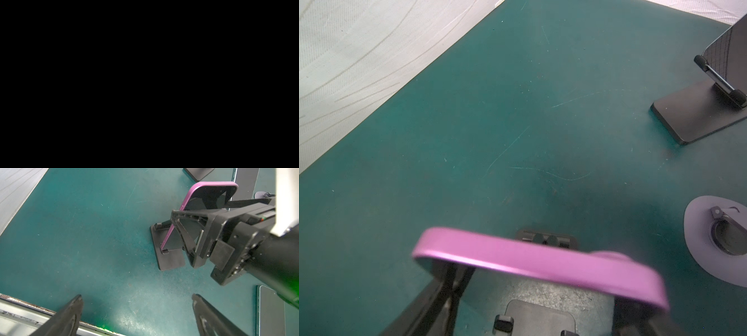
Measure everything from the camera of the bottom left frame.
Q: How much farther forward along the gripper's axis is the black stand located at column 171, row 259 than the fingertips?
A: 0.166 meters
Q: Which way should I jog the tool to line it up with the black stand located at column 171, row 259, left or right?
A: Right
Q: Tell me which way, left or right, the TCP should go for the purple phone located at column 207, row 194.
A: Right
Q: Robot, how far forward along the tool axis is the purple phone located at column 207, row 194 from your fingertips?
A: 0.087 meters
